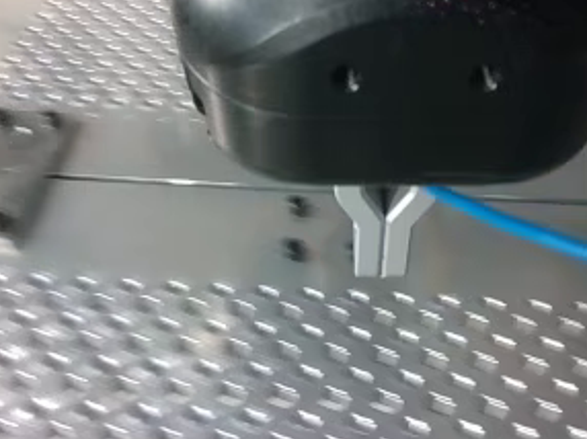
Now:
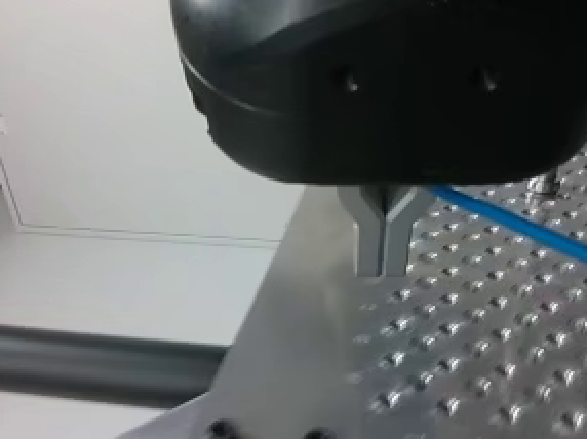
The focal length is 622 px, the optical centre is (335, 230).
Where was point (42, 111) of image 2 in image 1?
out of view
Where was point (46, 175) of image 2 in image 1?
out of view
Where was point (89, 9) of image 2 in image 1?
out of view
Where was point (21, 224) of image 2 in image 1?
out of view
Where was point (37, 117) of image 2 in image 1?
out of view
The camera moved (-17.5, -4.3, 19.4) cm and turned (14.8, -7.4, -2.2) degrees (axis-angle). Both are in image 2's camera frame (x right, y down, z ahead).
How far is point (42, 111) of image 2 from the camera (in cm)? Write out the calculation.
Match in image 1: out of view, so can't triangulate
Depth ≈ 145.9 cm
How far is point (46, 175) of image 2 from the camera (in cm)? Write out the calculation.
Match in image 1: out of view, so can't triangulate
Depth ≈ 155.2 cm
